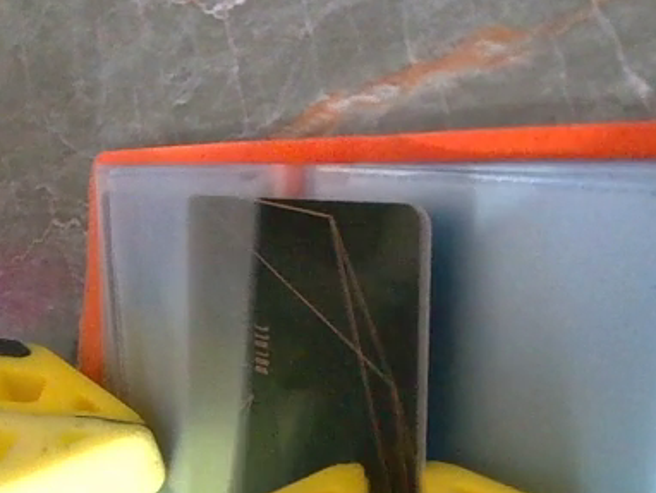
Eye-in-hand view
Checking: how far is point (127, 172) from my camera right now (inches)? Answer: It's roughly 5.9 inches from the lens.
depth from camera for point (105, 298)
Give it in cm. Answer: About 15.8 centimeters.
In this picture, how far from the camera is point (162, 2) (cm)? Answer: It's 14.2 centimeters away.
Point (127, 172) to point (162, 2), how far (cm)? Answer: Estimated: 3.6 centimeters.
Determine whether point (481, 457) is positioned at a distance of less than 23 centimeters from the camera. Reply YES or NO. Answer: YES
